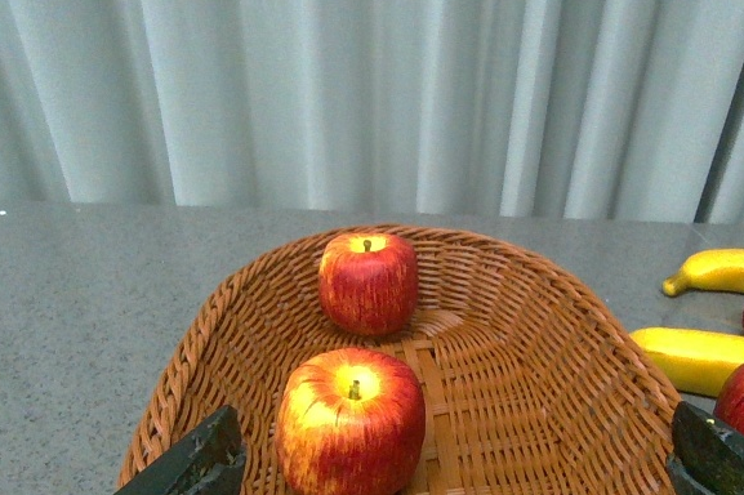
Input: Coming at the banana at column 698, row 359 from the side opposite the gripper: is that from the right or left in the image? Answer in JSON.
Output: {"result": "right"}
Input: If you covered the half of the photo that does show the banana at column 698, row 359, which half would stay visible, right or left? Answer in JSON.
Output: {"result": "left"}
